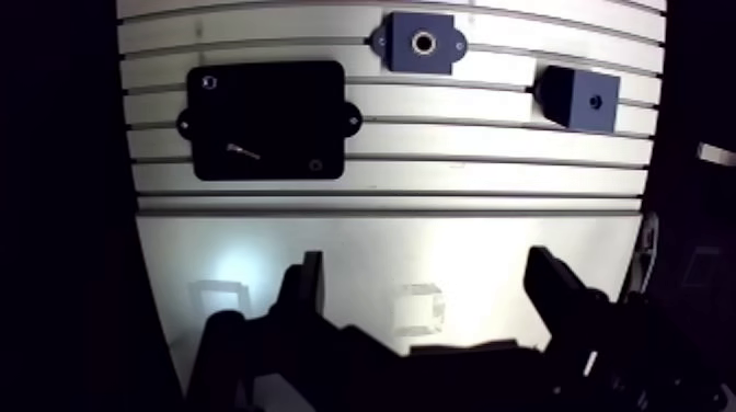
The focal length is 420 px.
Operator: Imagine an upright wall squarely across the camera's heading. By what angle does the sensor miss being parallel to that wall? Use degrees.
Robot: 70
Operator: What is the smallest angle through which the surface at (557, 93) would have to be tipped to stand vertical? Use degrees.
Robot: 6
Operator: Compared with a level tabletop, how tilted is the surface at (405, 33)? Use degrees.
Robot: 1
